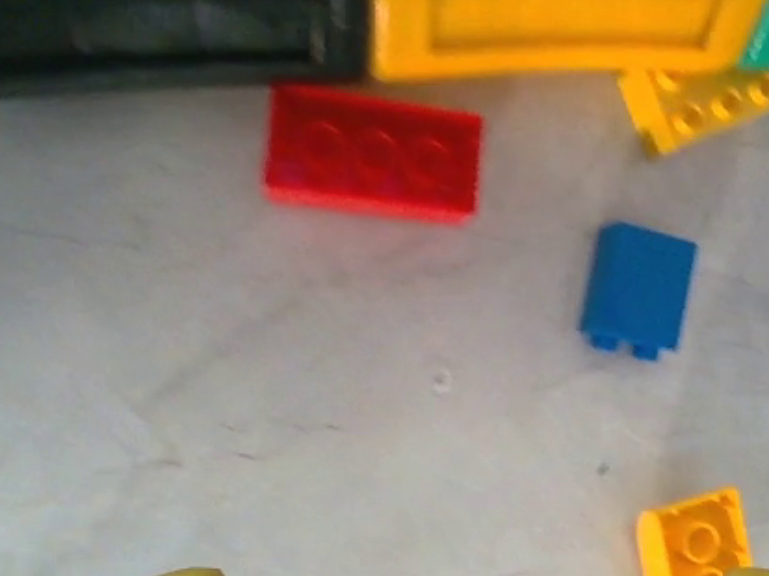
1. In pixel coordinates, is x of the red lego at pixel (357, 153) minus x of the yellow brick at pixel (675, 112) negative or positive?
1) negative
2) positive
1) negative
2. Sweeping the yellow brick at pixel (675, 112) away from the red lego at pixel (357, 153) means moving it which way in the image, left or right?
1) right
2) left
1) right
